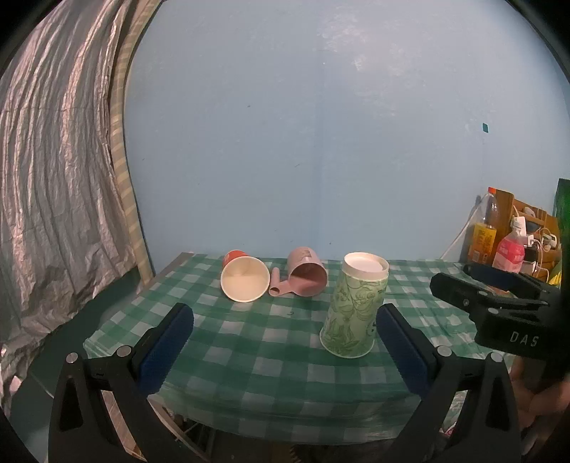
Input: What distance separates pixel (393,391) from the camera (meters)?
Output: 0.199
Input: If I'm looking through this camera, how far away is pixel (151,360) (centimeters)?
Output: 6.3
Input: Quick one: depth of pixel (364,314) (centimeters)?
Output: 24.4
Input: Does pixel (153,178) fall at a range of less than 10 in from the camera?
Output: nope
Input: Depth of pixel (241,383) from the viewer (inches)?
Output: 8.7
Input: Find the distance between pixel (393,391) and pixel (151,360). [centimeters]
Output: 27.3
